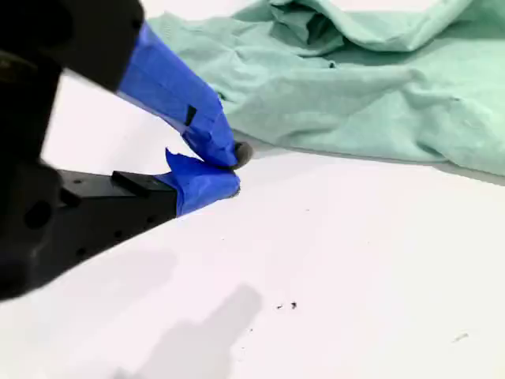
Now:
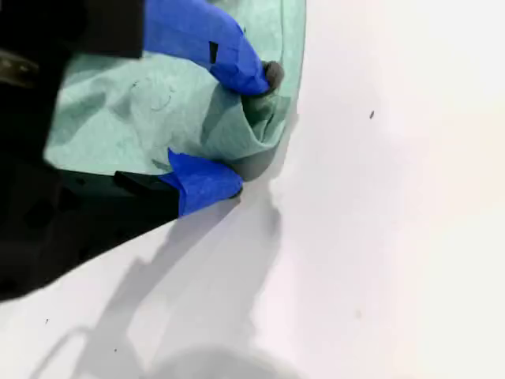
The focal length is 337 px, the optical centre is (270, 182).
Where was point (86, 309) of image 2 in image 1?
[273, 203]
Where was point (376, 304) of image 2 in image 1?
out of view
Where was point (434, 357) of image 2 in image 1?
out of view
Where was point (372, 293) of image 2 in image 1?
out of view
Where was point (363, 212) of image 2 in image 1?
out of view
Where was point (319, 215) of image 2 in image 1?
out of view
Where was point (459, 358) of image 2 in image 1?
out of view
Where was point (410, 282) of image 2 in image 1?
out of view
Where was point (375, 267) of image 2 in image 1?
out of view
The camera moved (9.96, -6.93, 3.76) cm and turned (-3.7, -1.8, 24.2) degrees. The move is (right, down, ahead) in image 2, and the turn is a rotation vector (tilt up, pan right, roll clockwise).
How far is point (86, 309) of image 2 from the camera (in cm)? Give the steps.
Same point in image 1: (273, 203)
Lens distortion: too large to triangulate
Estimated depth ≈ 16.8 cm
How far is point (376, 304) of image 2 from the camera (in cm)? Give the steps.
Same point in image 1: out of view, so can't triangulate
Estimated depth ≈ 11.1 cm
